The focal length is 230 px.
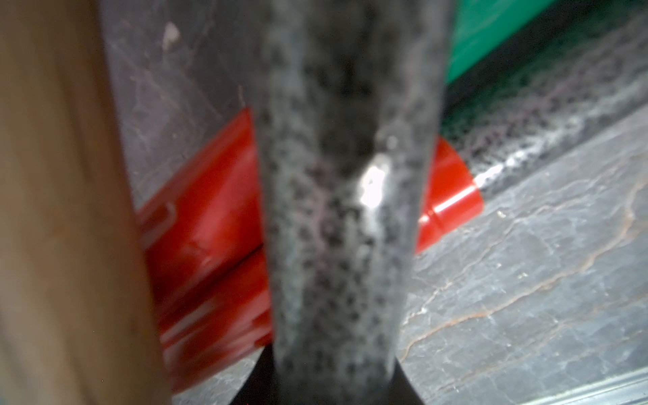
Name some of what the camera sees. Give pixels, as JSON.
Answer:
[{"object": "red grip", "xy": [203, 216]}, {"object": "wooden handle", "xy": [63, 210]}]

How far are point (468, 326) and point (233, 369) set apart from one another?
110mm

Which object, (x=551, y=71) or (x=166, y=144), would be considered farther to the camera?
(x=166, y=144)

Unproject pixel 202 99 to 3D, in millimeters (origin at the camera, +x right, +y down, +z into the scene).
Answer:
(-33, -25, 60)

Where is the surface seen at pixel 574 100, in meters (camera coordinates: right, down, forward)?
(0.045, -0.016, 0.041)

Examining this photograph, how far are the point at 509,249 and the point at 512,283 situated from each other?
18mm

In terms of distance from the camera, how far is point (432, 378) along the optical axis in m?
0.117

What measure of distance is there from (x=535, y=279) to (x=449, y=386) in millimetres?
72

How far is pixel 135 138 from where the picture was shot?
0.208ft

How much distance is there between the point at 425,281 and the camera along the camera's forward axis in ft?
0.296

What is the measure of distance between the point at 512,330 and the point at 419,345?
4.4cm

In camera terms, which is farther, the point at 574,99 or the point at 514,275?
the point at 514,275

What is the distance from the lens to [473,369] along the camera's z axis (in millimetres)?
116

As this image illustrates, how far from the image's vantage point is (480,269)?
89mm

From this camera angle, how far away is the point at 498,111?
0.044 meters

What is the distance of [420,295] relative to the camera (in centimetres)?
9.3

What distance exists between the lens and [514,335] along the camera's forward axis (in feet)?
0.350

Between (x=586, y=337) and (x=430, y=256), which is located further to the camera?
(x=586, y=337)
